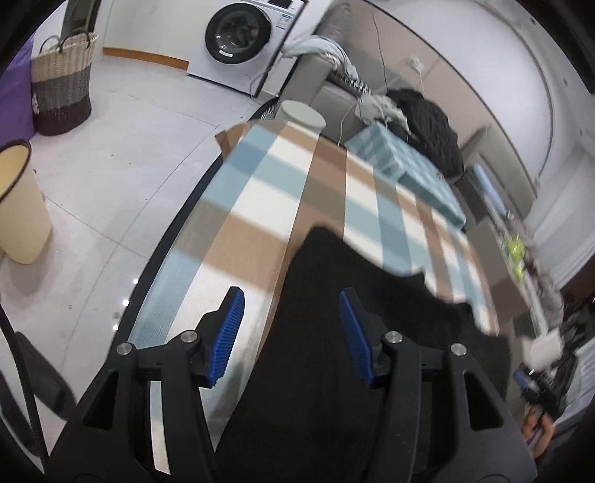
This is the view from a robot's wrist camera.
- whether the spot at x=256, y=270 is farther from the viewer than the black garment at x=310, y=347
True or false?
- True.
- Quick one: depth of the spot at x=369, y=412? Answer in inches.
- About 6 in.
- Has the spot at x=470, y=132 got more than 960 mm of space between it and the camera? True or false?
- True.
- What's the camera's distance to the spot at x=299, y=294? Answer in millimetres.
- About 202 mm.
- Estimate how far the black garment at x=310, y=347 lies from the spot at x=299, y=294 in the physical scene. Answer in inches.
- About 2 in.
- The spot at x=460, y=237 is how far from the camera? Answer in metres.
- About 0.51 m.
